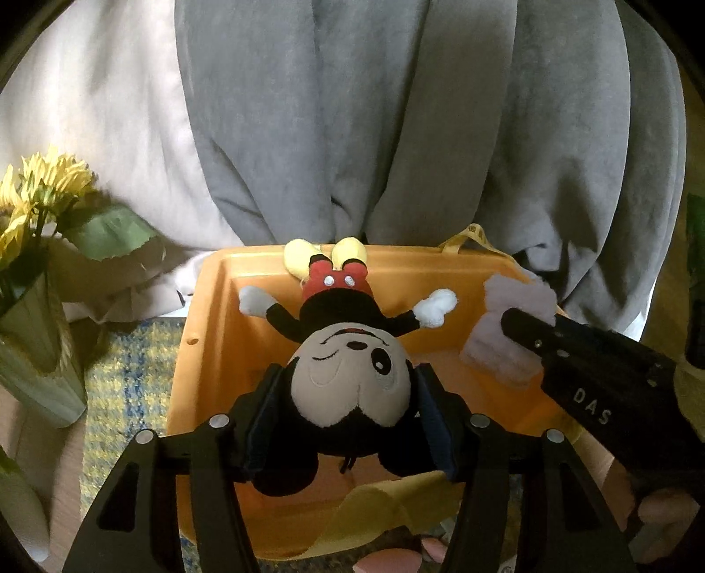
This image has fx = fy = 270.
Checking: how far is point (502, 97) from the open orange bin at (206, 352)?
31.9 cm.
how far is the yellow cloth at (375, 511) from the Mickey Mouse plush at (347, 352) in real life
5.8 cm.
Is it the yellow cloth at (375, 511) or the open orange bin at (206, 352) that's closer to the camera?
The yellow cloth.
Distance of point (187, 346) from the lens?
11.5 cm.
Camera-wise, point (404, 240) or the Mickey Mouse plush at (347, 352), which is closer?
The Mickey Mouse plush at (347, 352).
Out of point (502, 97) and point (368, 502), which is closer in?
Point (368, 502).
